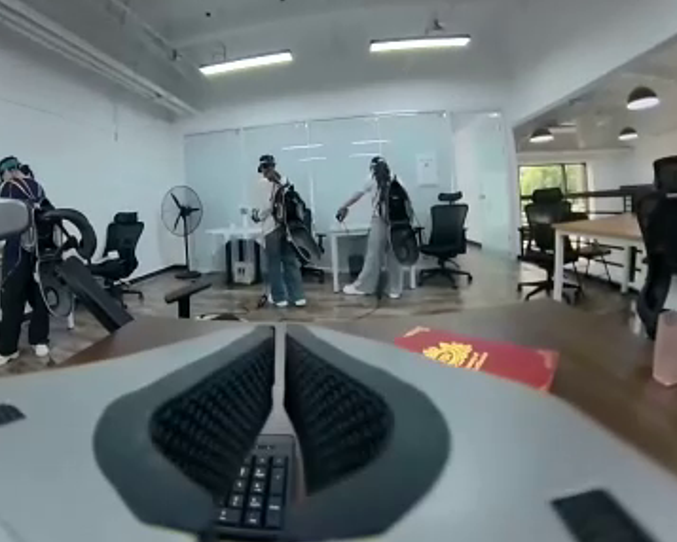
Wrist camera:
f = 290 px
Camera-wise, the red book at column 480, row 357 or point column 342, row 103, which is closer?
the red book at column 480, row 357

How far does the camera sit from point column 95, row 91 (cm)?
223.7 cm

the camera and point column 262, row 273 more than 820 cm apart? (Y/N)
N

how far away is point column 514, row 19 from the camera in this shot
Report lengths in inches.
109.4 in

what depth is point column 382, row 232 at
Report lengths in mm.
3008 mm

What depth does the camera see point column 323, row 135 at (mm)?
3914 mm

